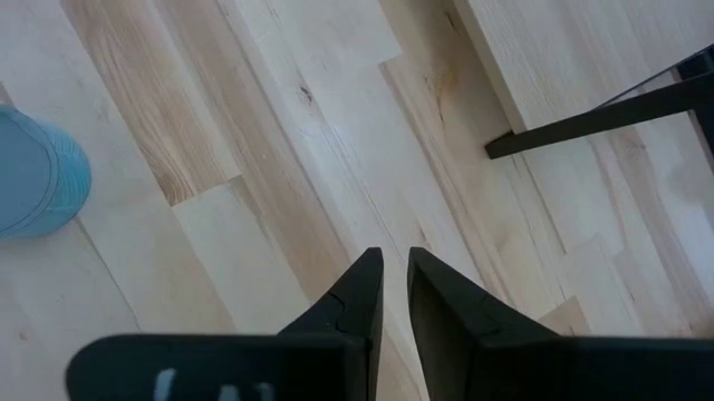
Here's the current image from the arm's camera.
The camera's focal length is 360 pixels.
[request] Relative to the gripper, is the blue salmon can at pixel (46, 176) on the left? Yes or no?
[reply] Yes.
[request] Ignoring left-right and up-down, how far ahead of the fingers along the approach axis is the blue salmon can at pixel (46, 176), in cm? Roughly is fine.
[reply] 7 cm.
